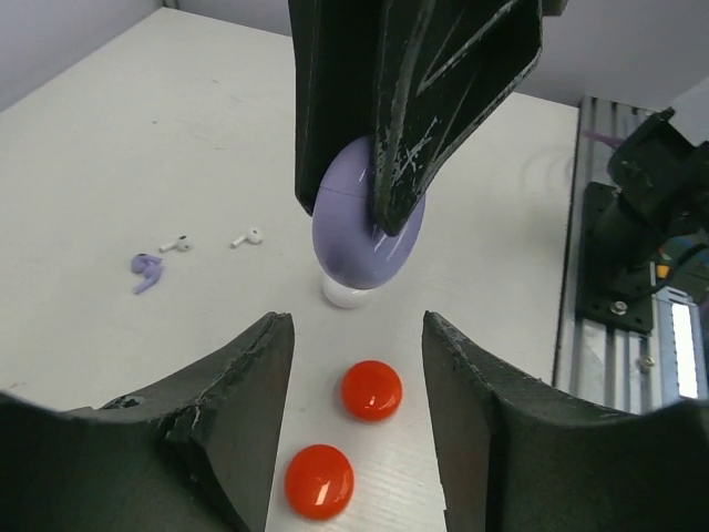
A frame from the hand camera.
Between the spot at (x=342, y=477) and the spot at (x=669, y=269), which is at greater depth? The spot at (x=669, y=269)
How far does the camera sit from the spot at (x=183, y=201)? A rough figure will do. ~19 inches
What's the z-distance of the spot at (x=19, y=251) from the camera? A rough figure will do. ~17 inches
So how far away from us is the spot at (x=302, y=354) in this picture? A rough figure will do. ~15 inches
